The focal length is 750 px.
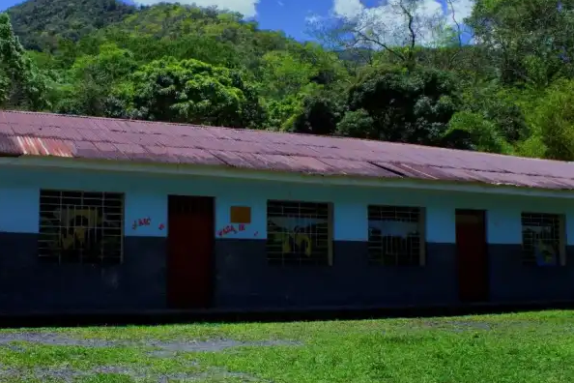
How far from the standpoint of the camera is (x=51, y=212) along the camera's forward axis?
11851 millimetres

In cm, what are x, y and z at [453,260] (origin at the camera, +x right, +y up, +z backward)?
(335, -139, -1531)

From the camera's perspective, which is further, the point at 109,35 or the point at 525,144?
the point at 109,35

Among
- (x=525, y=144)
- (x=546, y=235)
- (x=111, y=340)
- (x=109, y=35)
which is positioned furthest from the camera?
(x=109, y=35)

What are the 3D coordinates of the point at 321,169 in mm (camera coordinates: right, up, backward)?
(598, 381, -13223)

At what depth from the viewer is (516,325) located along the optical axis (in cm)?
1187

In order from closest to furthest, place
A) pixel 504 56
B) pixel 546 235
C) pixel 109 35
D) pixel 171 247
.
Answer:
pixel 171 247 < pixel 546 235 < pixel 504 56 < pixel 109 35

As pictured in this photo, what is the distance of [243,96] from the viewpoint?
3553 cm

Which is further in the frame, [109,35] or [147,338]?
[109,35]

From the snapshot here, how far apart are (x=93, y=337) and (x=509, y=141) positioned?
88.8 feet

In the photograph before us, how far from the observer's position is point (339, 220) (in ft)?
46.1

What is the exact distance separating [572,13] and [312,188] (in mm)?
28155

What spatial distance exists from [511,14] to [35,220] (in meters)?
32.0

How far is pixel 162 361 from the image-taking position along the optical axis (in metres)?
7.41

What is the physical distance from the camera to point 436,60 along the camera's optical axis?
1551 inches

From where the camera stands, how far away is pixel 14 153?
10.7m

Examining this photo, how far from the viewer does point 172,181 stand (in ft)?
41.5

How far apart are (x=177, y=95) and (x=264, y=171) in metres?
21.9

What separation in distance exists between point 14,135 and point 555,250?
1169 centimetres

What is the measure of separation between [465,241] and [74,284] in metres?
8.09

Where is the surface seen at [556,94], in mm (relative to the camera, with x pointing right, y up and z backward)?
(8880, 3209, -25337)

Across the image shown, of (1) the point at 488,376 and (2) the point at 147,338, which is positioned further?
(2) the point at 147,338

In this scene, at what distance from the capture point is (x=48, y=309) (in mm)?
11602
